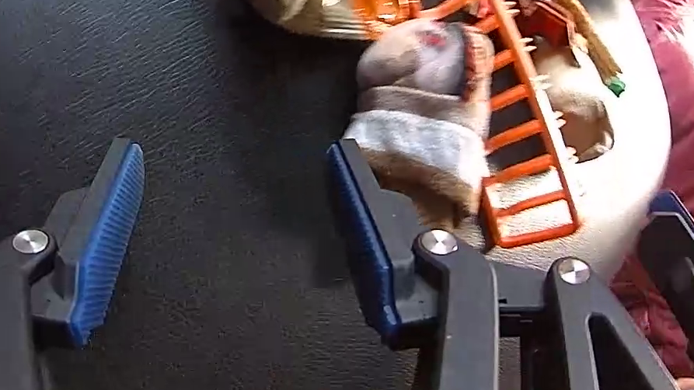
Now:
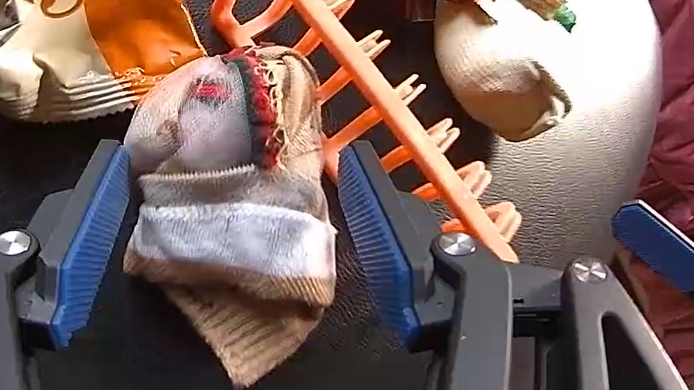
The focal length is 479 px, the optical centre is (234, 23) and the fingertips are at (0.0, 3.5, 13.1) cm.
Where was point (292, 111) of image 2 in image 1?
[484, 68]
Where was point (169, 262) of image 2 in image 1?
[387, 154]
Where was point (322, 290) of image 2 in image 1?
[473, 201]
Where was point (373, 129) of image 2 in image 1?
[511, 105]
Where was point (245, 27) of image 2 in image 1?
[424, 13]
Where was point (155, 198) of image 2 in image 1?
[388, 104]
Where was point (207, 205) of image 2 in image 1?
[424, 117]
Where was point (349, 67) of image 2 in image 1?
[514, 53]
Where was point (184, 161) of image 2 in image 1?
[416, 81]
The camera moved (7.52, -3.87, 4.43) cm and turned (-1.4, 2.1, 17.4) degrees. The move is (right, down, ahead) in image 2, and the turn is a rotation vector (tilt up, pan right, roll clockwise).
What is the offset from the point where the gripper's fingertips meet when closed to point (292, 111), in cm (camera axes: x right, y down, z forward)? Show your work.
Same point in image 1: (484, 68)
Lens distortion: too large to triangulate
Depth ≈ 12.5 cm
Right of the camera = (x - centre x) * depth / focal length = (292 - 234) * 12.5 / 479 = 1.5 cm
Down from the camera = (y - centre y) * depth / focal length = (111 - 23) * 12.5 / 479 = 2.3 cm
From the fingertips = (right, down, depth) - fingertips = (1.5, 2.3, 12.5) - (0.0, 3.5, 13.1) = (1.5, -1.2, -0.6) cm
Is that point where the fingertips would close? maybe
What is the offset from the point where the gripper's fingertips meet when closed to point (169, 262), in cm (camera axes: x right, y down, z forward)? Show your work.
Same point in image 1: (387, 154)
Lens distortion: too large to triangulate
Depth ≈ 11.5 cm
Right of the camera ≈ -1.7 cm
Down from the camera ≈ 6.3 cm
From the fingertips = (right, down, depth) - fingertips = (-1.7, 6.3, 11.5) - (0.0, 3.5, 13.1) = (-1.7, 2.8, -1.6) cm
Is that point where the fingertips would close? no
